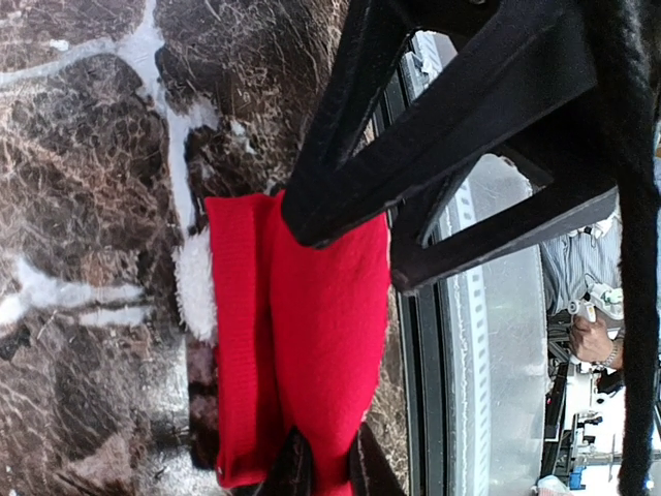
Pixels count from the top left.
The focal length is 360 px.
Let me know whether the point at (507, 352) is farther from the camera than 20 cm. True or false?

true

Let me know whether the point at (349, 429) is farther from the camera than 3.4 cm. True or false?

true

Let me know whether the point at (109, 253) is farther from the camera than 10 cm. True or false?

false

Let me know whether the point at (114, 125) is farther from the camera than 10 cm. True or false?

false

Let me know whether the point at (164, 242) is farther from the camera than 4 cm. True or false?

true

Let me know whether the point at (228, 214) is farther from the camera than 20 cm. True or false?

false

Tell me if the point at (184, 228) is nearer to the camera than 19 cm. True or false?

true

